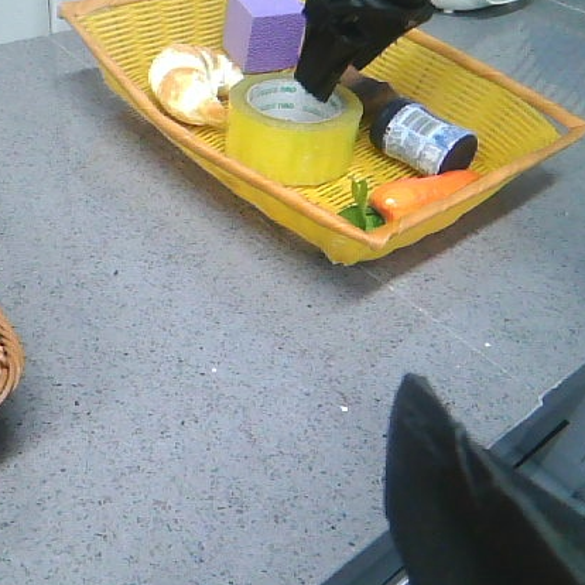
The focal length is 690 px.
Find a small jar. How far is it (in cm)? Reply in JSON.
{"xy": [414, 137], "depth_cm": 57.0}
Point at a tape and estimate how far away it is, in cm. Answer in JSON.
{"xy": [293, 137], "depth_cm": 53.5}
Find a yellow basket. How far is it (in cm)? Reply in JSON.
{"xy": [126, 28], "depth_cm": 65.8}
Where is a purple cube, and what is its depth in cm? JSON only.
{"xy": [264, 19], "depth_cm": 65.9}
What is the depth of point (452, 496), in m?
0.089
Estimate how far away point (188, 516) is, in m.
0.350
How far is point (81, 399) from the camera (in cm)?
39.9
